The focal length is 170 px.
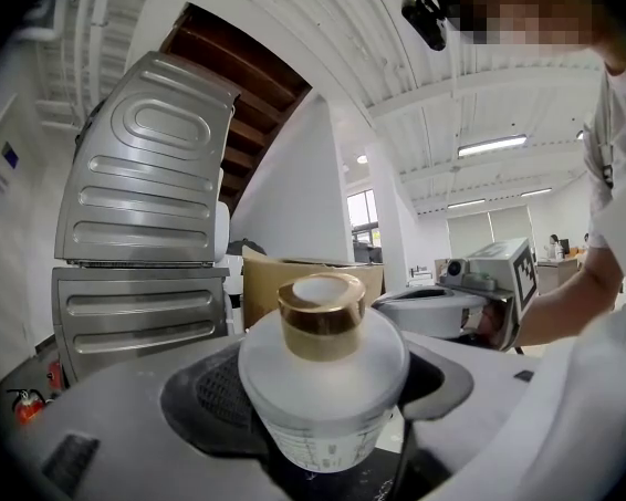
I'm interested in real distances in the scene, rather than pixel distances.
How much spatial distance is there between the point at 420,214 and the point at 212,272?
7124mm

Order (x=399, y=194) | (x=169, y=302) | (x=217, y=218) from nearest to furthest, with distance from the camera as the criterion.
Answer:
(x=169, y=302)
(x=217, y=218)
(x=399, y=194)

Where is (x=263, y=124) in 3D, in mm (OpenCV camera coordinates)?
(-515, -1283, 1427)

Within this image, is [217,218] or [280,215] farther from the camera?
[280,215]

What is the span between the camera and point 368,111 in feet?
5.216

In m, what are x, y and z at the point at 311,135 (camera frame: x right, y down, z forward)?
(-0.025, -1.084, 1.381)

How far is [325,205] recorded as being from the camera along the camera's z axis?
4.087 ft

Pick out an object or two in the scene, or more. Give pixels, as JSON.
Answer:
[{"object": "gold-capped bottle", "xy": [321, 389]}]

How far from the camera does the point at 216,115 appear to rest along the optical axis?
51.7cm

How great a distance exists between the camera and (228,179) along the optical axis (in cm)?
174.0

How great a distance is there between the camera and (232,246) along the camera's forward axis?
1338 millimetres

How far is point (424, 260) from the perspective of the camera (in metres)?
5.622

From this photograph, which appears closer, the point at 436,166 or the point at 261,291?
the point at 261,291

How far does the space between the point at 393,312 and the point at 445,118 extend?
2.937 meters

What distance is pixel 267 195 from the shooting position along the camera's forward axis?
1739mm

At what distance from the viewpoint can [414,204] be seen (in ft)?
15.150

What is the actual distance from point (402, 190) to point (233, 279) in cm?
379.1

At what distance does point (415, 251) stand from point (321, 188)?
18.609ft
